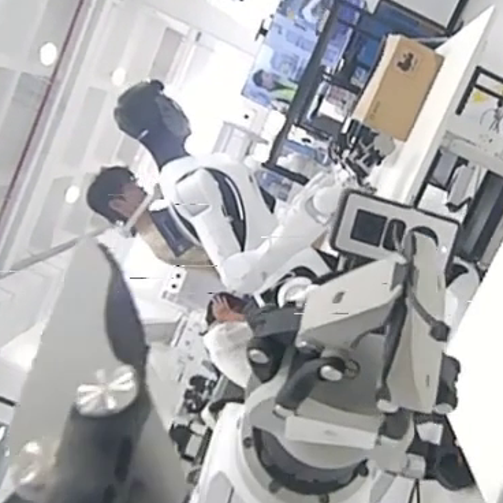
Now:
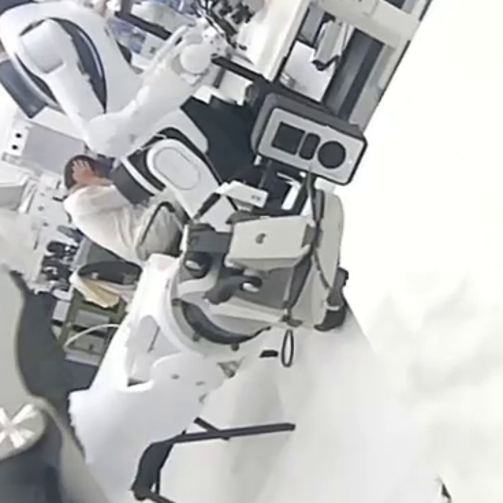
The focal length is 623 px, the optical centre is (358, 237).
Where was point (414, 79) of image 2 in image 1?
out of view
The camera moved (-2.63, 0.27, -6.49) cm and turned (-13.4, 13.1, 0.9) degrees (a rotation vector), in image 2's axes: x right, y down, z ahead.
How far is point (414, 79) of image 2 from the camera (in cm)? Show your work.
Same point in image 1: out of view, so can't triangulate
Depth by eye ≈ 67.0 cm
